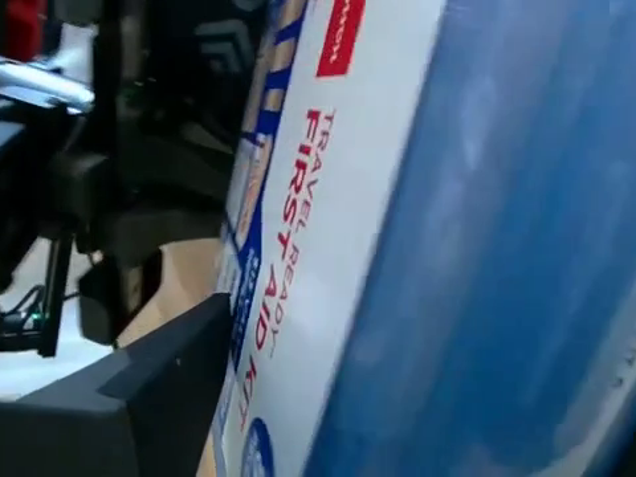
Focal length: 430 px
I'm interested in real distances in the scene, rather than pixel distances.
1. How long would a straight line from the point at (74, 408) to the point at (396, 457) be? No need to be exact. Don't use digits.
four centimetres
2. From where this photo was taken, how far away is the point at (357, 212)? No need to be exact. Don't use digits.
six centimetres
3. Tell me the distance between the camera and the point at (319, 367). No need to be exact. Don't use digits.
seven centimetres
